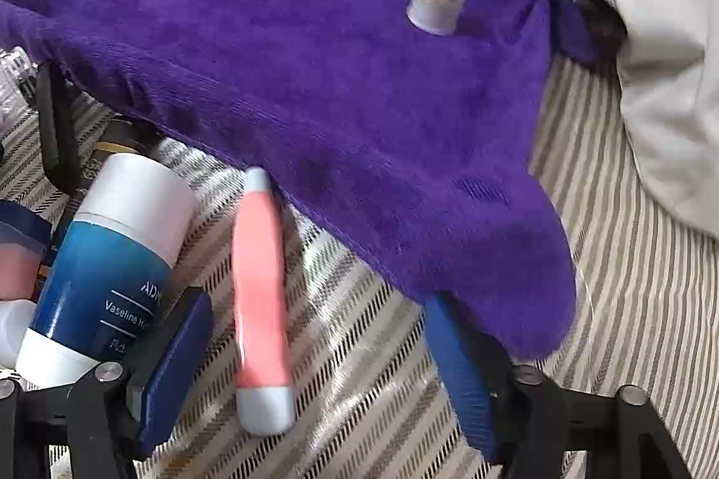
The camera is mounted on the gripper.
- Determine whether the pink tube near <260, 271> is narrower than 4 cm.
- yes
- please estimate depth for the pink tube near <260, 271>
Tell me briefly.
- The camera is separated from the pink tube near <260, 271> by 11.4 cm.
